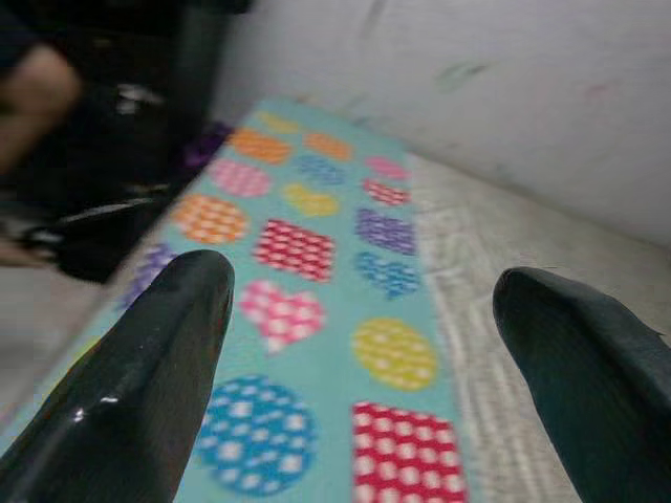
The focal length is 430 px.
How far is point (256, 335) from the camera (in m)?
0.561
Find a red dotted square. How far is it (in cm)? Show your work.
Pixel: (287, 246)
Edge pixels: (260, 238), (332, 262)
Apparent span = √((332 − 260)² + (262 − 238)²) = 76 px
True span ≈ 13.1 cm
Distance from the camera = focal length × true span ÷ apparent span = 430 × 13.1 ÷ 76 = 74.1 cm
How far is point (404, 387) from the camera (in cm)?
57.9
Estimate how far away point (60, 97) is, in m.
0.830
